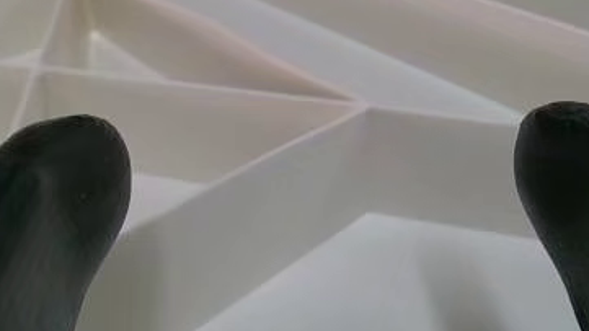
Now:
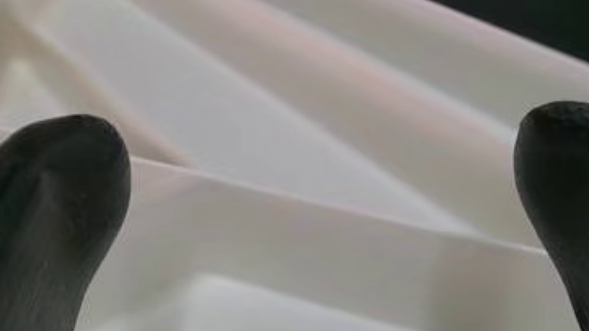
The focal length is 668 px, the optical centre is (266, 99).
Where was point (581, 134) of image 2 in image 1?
on the gripper
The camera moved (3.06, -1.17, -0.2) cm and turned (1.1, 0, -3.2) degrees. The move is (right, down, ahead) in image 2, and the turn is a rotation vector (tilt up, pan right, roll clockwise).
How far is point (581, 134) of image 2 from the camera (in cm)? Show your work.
Same point in image 1: it moves with the camera, so can't triangulate
Estimated depth ≈ 8.6 cm
